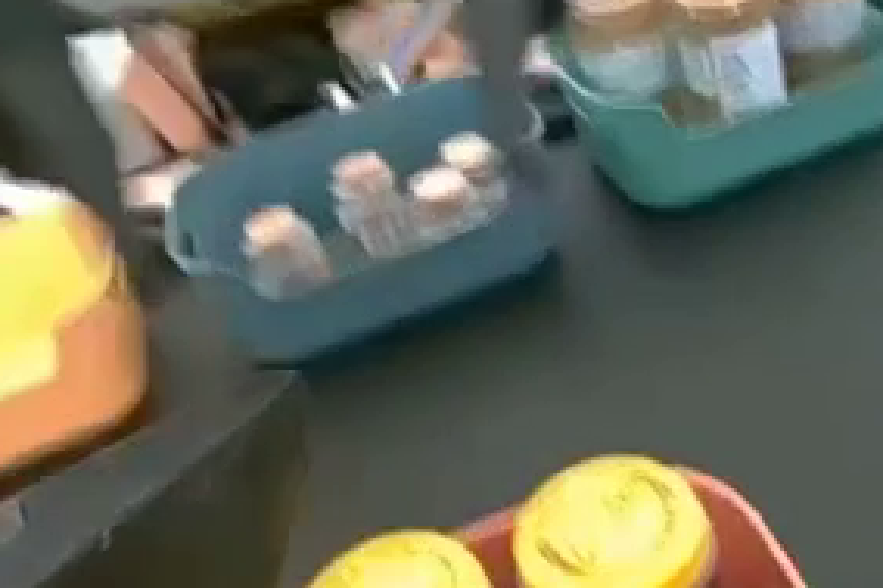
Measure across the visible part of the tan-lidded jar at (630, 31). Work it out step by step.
Actual span ≈ 5.6 cm
Edges: (569, 36), (665, 29)
Apparent span = √((665 − 569)² + (36 − 29)²) = 96 px
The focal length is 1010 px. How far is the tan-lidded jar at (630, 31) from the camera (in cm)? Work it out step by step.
Depth = focal length × actual span ÷ apparent span = 1010 × 5.6 ÷ 96 = 58.9 cm
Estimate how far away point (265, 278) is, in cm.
54.7
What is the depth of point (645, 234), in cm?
57.3
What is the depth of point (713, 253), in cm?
54.3
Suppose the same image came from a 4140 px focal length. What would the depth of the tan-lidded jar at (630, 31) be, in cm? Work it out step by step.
Depth = focal length × actual span ÷ apparent span = 4140 × 5.6 ÷ 96 = 241.5 cm
